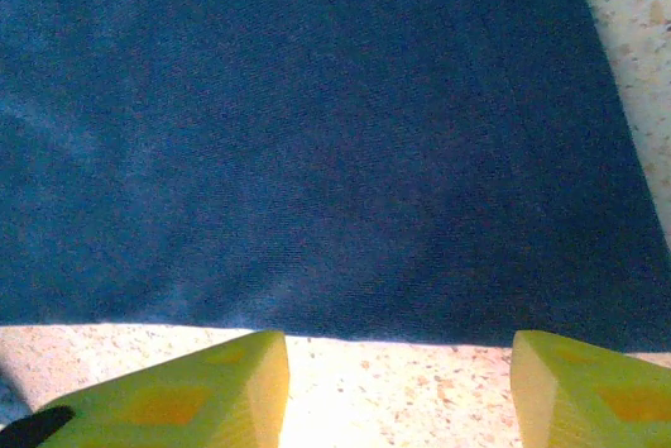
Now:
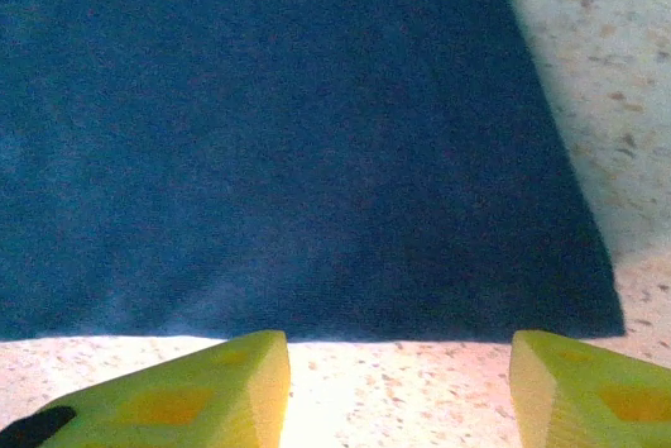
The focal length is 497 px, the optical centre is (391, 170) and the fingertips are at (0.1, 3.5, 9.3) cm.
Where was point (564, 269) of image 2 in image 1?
[630, 281]
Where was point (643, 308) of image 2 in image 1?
out of view
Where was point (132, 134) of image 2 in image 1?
[208, 136]
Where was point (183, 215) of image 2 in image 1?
[252, 214]
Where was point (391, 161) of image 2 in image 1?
[462, 170]
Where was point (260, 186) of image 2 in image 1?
[331, 189]
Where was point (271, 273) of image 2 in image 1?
[335, 273]
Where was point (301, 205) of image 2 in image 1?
[370, 209]
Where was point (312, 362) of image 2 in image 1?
[365, 361]
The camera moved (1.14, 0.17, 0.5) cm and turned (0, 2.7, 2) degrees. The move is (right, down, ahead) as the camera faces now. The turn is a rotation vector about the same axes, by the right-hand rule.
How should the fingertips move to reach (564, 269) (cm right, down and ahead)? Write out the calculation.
Match in image 1: (630, 281)
Lens distortion: small
Corrected for the turn = (630, 281) rotated by (0, -2.7, -2) degrees = (605, 271)
Shift in x = 605 - 564 = 41 px
Pixels from centre = 605 - 391 = 214 px
Depth = (focal length * move right - pixels from centre * move ahead) / shift = (497 * 1.14 - 214 * 0.5) / 41 = (566.58 - 107) / 41 = 459.58 / 41 = 11.2 cm
Right of the camera = (x - centre x) * depth / focal length = (564 - 391) * 11.2 / 497 = 3.9 cm
Down from the camera = (y - centre y) * depth / focal length = (269 - 170) * 11.2 / 497 = 2.2 cm
From the fingertips = (right, down, depth) - fingertips = (3.9, 2.2, 11.2) - (0.1, 3.5, 9.3) = (3.8, -1.3, 1.9) cm
If I closed now, would that point be between the fingertips? no
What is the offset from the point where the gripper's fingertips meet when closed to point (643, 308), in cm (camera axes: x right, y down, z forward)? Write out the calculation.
Match in image 1: out of view, so can't triangulate
Depth by eye: about 10.8 cm
Right of the camera = (x - centre x) * depth / focal length = (643 - 391) * 10.8 / 497 = 5.5 cm
Down from the camera = (y - centre y) * depth / focal length = (308 - 170) * 10.8 / 497 = 3.0 cm
From the fingertips = (right, down, depth) - fingertips = (5.5, 3.0, 10.8) - (0.1, 3.5, 9.3) = (5.4, -0.5, 1.5) cm
If I closed now, would that point be between the fingertips? no
